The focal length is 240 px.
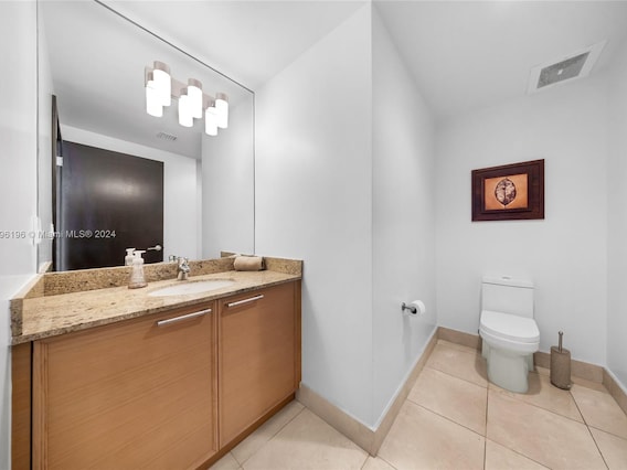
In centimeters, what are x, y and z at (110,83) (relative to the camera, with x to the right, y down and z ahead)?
(-114, -86, 142)

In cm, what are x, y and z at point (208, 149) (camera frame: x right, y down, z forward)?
(-75, -62, 176)

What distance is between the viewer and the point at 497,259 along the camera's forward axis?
204cm

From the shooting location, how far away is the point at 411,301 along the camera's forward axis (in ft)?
5.60

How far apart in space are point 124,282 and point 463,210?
2.72 m

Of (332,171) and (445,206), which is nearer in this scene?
(332,171)

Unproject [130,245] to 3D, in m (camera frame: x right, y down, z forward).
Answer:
(-1.03, 0.06, 1.42)

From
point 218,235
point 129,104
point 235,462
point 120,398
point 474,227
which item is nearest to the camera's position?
point 120,398

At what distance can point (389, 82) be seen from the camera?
1407 mm

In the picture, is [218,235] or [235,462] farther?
[218,235]

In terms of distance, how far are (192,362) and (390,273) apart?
1.11 meters

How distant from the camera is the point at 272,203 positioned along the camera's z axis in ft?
5.76

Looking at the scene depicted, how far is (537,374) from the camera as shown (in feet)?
5.75

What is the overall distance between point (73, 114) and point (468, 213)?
2.93 meters

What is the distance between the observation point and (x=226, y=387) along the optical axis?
47.4 inches

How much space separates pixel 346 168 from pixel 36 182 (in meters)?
1.41

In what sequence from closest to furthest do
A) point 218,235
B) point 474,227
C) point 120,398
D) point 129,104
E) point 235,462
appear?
point 120,398 < point 235,462 < point 129,104 < point 218,235 < point 474,227

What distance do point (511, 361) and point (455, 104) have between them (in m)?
2.18

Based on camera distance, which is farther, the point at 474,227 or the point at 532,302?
the point at 474,227

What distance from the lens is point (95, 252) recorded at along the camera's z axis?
1.30 m

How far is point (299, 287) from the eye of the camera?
62.1 inches

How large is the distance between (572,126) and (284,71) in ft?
7.41

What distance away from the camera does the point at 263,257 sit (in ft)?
5.92
